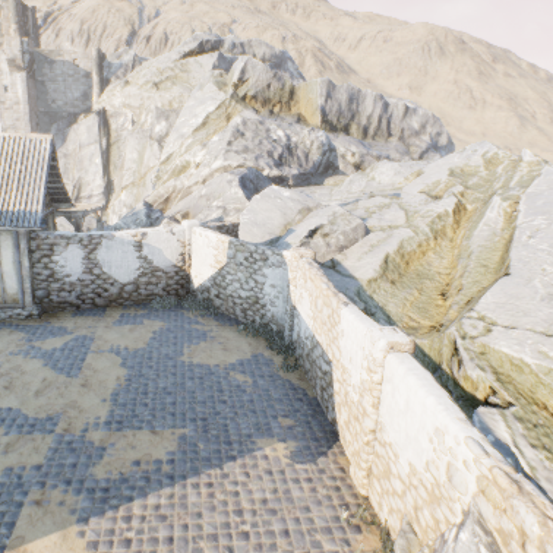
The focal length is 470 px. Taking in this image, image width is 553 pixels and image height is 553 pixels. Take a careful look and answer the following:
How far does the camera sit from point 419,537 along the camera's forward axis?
24.4ft

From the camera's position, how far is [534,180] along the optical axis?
653 inches

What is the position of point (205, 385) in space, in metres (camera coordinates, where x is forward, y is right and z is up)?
(12.79, -1.99, -2.98)

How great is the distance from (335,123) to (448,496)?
1286 inches

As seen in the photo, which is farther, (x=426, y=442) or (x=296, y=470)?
(x=296, y=470)

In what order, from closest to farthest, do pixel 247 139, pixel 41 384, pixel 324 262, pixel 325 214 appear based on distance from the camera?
pixel 41 384 → pixel 324 262 → pixel 325 214 → pixel 247 139

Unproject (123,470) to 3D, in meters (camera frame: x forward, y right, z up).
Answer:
(9.38, -3.14, -3.94)

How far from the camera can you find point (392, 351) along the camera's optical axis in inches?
336

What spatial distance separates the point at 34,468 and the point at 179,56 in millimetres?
45243

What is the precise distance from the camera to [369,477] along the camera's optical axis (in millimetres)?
9268

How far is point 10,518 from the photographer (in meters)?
7.97

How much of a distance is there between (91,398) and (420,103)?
229ft

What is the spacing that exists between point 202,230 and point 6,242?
702 centimetres

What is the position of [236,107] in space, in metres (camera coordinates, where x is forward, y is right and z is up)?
(35.78, -3.22, 13.12)

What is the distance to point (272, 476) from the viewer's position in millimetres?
9648

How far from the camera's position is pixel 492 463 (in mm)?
5956

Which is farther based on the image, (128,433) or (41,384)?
(41,384)

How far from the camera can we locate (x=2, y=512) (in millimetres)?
8061

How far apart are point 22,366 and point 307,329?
27.3 feet

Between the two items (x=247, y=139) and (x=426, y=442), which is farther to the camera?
(x=247, y=139)

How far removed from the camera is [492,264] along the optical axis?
13645mm

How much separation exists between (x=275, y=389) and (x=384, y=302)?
12.9 ft

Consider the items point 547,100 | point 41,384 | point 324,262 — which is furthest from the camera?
point 547,100
